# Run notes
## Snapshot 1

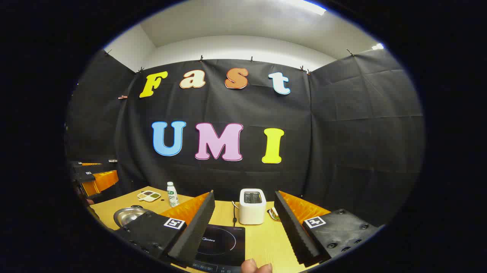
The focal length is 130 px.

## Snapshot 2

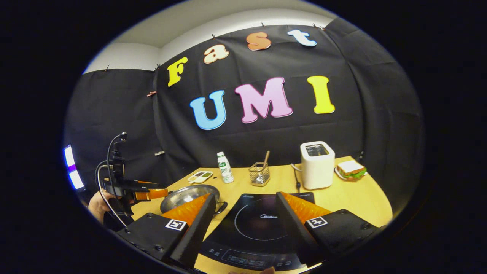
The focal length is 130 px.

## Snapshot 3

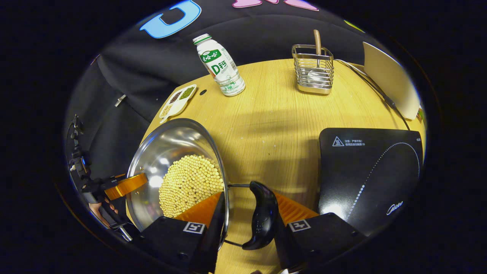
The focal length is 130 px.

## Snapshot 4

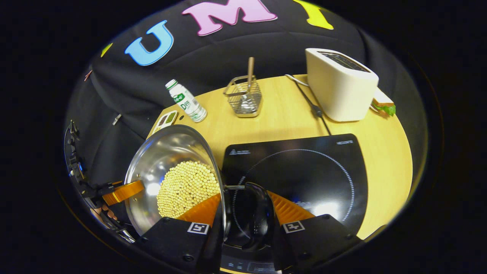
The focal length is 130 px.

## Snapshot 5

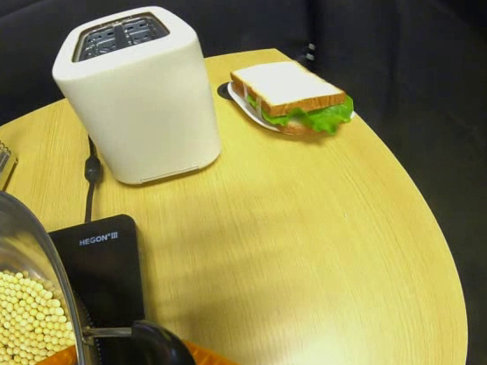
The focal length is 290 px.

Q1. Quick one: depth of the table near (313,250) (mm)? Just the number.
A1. 243

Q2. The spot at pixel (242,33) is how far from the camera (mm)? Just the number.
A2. 670

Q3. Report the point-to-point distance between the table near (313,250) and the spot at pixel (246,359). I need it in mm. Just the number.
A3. 117

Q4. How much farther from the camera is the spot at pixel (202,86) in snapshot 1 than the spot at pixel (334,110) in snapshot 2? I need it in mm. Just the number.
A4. 217

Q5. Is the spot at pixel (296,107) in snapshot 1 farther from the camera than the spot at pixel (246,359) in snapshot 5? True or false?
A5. True

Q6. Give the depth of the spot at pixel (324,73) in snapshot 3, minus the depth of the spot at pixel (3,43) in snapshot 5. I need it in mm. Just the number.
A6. -222

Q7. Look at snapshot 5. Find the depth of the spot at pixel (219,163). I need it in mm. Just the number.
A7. 314

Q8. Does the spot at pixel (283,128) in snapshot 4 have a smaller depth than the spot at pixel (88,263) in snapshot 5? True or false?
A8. False

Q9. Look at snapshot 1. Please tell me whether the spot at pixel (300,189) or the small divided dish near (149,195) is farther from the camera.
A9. spot at pixel (300,189)

